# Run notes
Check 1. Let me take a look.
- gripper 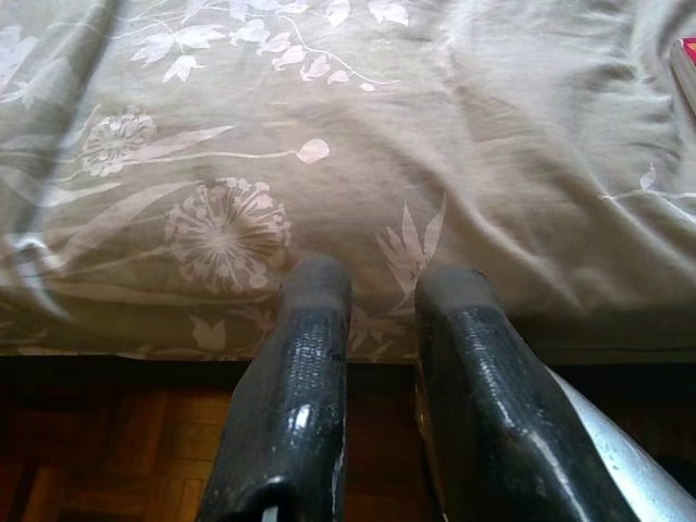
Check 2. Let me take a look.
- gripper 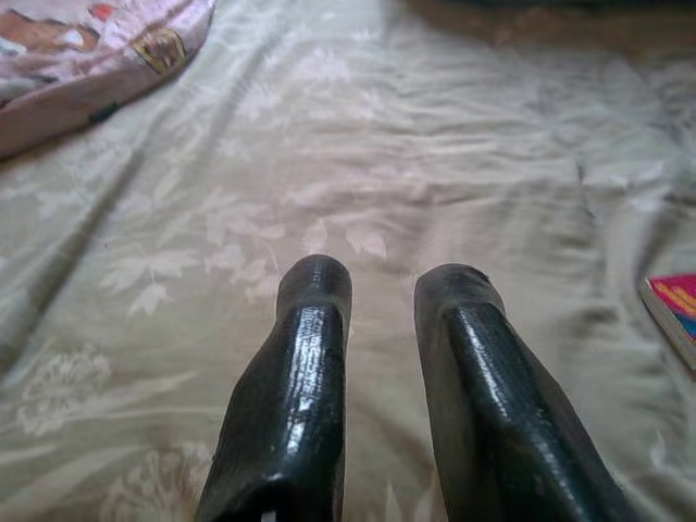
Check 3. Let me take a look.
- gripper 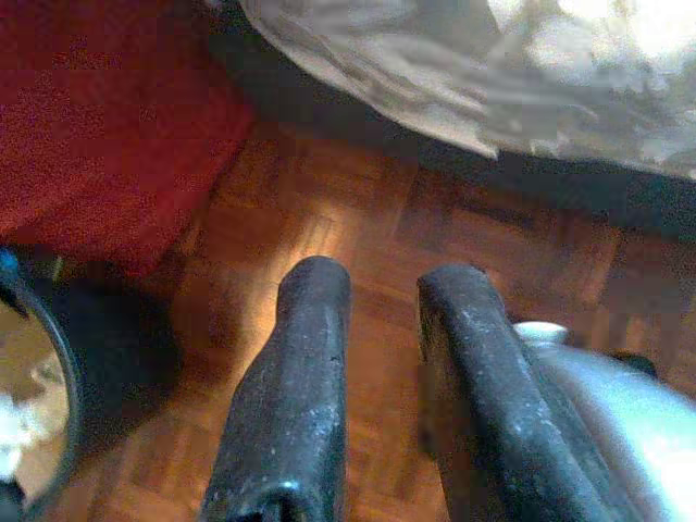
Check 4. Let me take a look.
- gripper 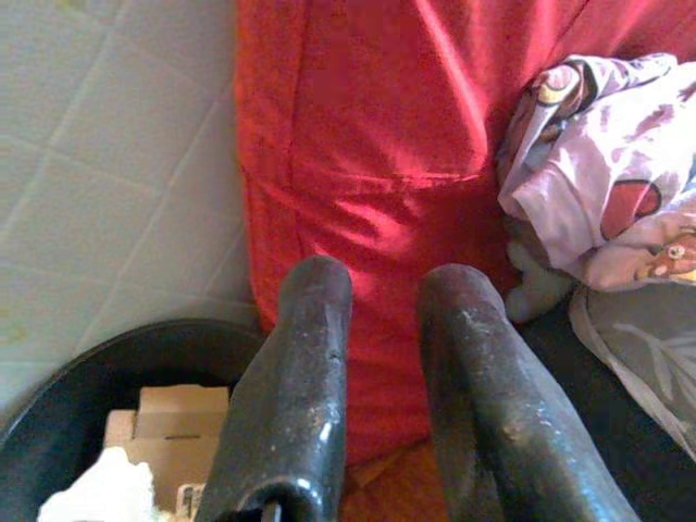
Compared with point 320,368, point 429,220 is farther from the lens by 0.378 metres.
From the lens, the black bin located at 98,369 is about 0.483 metres away.
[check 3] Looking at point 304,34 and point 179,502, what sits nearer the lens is point 304,34.
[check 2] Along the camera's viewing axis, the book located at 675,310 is 0.297 metres out.
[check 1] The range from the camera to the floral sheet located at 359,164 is 0.298 metres.
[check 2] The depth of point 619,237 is 0.353 metres.
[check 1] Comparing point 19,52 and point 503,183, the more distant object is point 19,52.
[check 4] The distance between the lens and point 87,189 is 0.390 metres.
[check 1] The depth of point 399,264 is 0.289 metres.
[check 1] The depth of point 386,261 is 0.290 metres.
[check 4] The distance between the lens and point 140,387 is 0.520 metres.
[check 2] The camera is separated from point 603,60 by 0.544 metres.
